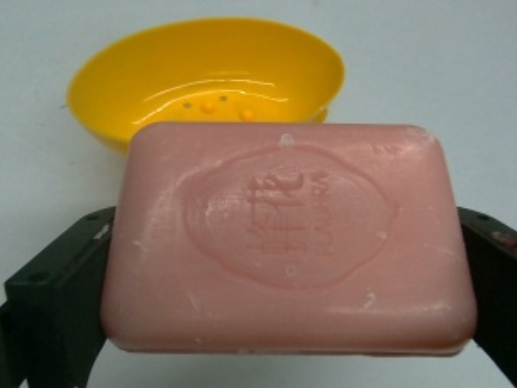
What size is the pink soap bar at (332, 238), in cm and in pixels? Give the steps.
Actual size ≈ 6.8 cm
Edges: (112, 238), (460, 238)
Size in the image = 460 − 112 = 348 px
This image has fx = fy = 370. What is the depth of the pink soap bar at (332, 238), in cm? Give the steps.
Distance = focal length × actual size / size in the image = 370 × 6.8 / 348 = 7.2 cm
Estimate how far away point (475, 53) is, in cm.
29.4
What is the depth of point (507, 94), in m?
0.275
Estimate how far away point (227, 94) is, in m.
0.197
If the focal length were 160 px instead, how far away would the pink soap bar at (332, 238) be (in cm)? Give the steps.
Distance = focal length × actual size / size in the image = 160 × 6.8 / 348 = 3.1 cm
